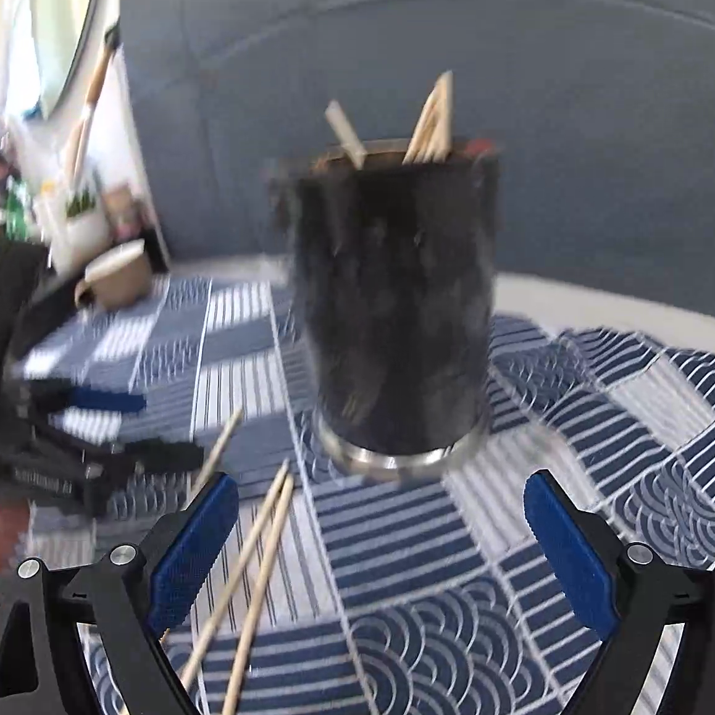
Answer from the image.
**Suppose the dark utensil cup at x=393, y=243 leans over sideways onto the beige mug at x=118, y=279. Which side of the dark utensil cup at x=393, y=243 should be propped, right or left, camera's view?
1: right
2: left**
2

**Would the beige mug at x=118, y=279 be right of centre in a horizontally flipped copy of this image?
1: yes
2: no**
1

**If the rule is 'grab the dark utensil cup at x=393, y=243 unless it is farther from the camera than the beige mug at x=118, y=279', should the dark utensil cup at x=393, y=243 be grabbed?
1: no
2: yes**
2

